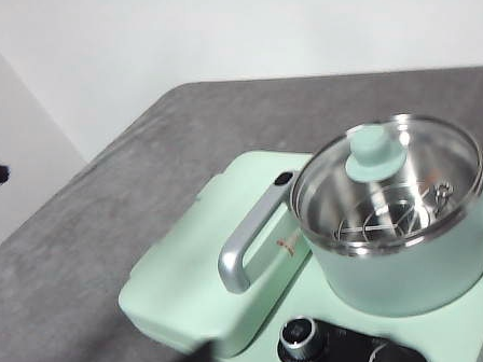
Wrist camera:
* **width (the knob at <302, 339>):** 33 mm
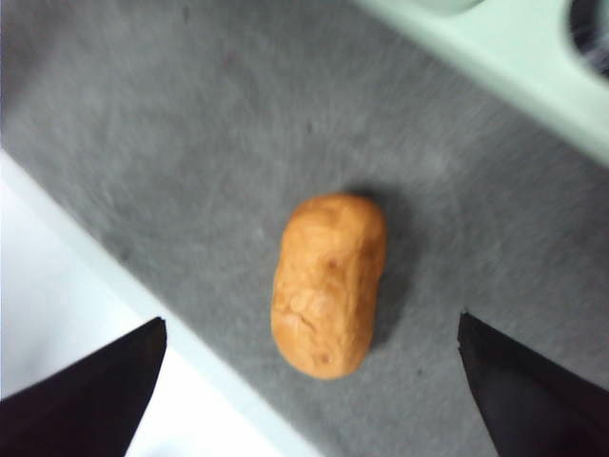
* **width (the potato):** 49 mm
